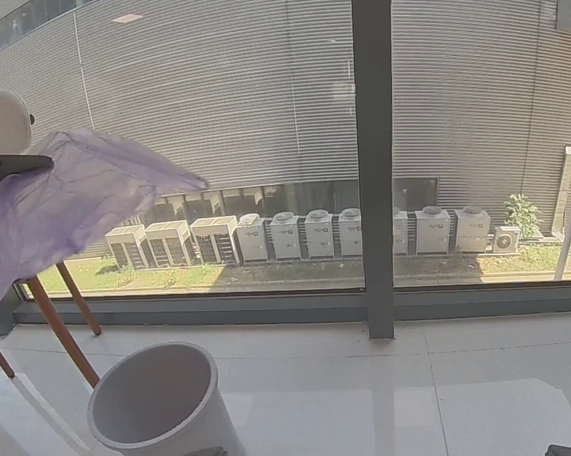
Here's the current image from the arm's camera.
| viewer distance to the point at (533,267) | 81.2 cm |
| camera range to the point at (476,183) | 78.4 cm |
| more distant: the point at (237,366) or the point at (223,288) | the point at (223,288) |
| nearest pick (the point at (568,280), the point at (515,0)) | the point at (515,0) |
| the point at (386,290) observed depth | 75.8 cm |
